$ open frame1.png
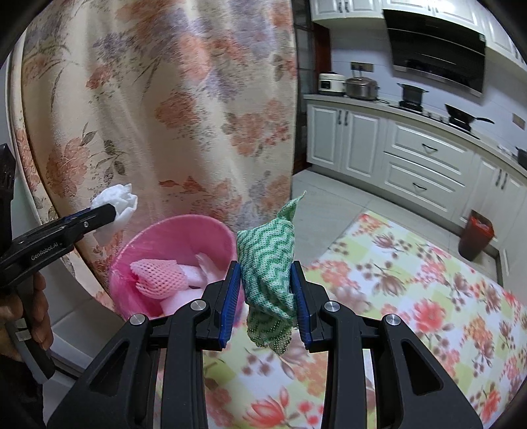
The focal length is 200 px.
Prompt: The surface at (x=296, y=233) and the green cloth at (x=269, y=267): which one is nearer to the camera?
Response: the green cloth at (x=269, y=267)

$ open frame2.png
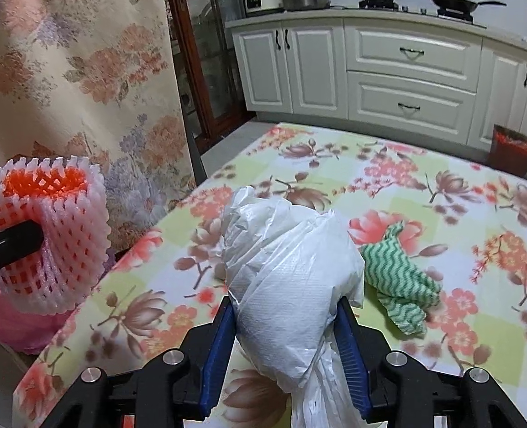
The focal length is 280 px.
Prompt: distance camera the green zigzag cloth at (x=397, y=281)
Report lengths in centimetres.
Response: 18.5 cm

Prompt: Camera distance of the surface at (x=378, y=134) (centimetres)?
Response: 157.7 cm

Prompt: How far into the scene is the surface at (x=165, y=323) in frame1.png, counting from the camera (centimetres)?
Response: 6.9 cm

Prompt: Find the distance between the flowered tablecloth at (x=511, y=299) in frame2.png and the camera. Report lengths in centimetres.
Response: 16.9 cm

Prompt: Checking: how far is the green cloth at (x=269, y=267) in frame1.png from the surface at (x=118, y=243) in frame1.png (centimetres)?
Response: 37.6 cm

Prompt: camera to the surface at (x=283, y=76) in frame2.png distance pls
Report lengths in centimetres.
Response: 166.2 cm

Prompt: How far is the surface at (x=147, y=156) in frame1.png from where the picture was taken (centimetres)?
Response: 33.2 cm

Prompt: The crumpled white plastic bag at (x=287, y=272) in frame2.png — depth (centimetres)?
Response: 10.0 cm

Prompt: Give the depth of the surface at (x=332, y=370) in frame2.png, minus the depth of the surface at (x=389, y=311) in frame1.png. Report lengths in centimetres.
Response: -16.9 cm

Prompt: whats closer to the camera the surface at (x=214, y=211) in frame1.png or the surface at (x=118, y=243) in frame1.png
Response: the surface at (x=118, y=243) in frame1.png

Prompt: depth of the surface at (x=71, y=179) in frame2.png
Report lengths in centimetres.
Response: 12.9 cm

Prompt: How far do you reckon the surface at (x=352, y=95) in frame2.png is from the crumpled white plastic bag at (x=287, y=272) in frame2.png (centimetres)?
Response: 166.2 cm

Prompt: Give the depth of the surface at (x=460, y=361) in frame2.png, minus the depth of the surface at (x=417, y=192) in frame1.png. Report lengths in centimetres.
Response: -112.6 cm

